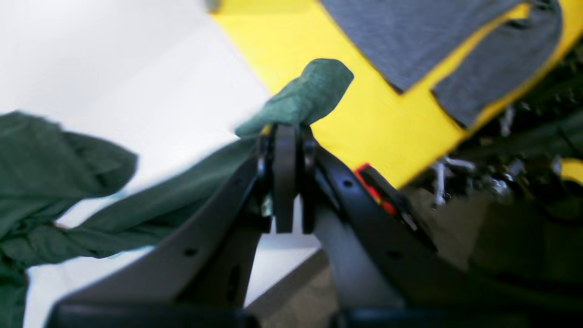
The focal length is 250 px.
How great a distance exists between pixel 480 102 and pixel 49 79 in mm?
691

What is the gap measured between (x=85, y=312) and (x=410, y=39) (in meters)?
0.56

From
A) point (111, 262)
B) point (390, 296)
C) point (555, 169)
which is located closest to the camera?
point (390, 296)

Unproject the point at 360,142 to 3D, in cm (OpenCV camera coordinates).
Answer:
(10.9, -3.5, 39.4)

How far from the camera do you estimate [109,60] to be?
0.36 meters

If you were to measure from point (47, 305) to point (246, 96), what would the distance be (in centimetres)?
35.4

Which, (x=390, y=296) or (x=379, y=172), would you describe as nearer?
(x=390, y=296)

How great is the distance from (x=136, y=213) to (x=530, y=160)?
0.63 meters

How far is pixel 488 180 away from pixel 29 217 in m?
0.71

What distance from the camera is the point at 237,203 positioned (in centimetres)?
7.3

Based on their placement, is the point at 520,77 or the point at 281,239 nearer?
the point at 281,239

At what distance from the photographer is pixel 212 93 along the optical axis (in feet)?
1.22

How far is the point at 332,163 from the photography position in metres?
0.09

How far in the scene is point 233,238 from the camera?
0.07 meters

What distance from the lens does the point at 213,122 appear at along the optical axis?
0.36 meters

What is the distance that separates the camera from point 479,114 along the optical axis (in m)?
0.45

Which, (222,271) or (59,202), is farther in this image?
(59,202)

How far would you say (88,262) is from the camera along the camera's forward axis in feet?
0.98

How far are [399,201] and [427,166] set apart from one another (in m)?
0.12

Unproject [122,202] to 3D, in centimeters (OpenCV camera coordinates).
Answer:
(-21.6, 4.8, 31.7)

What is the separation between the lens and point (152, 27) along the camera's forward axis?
0.38 m

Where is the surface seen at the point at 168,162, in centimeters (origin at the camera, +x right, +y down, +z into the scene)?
(-16.7, -0.2, 33.9)

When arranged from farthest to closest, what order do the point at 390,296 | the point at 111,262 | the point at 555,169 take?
the point at 555,169, the point at 111,262, the point at 390,296
